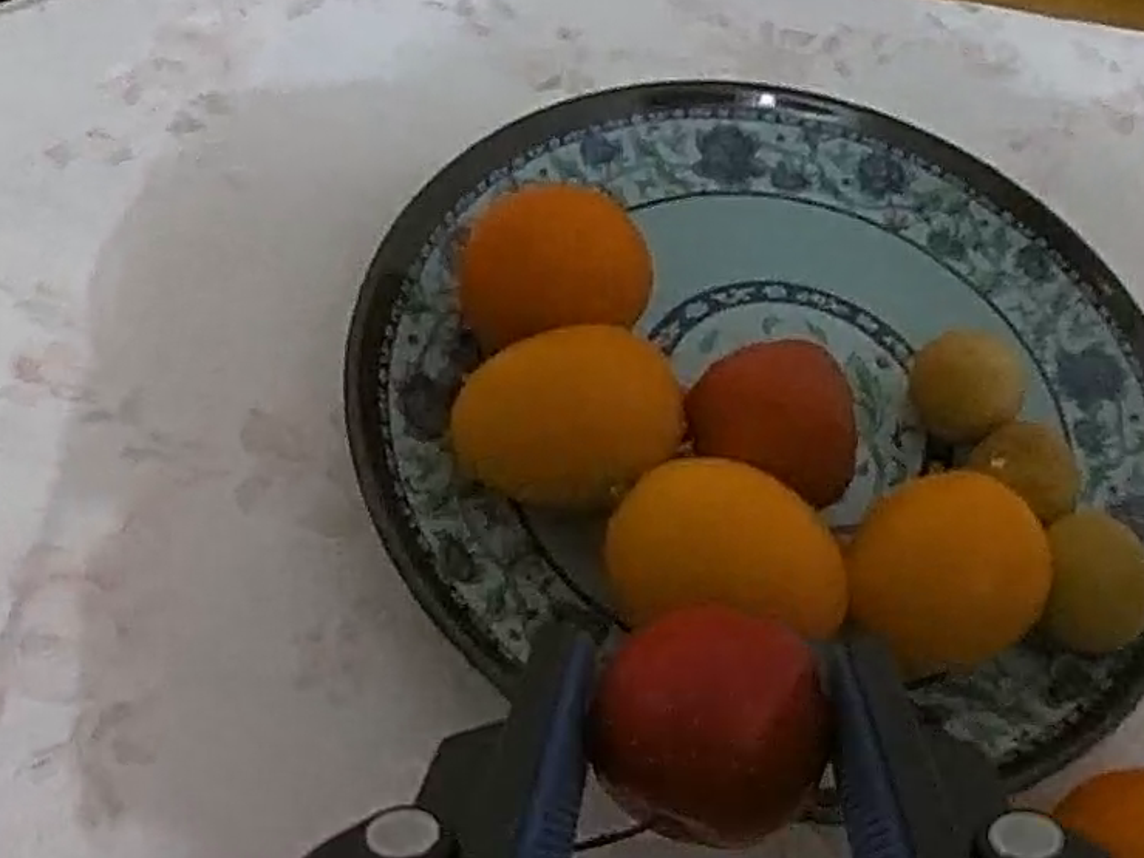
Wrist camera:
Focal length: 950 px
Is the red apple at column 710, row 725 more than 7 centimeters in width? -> no
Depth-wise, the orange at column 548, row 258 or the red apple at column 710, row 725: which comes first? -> the red apple
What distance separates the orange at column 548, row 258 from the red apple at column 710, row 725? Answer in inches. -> 3.6 inches
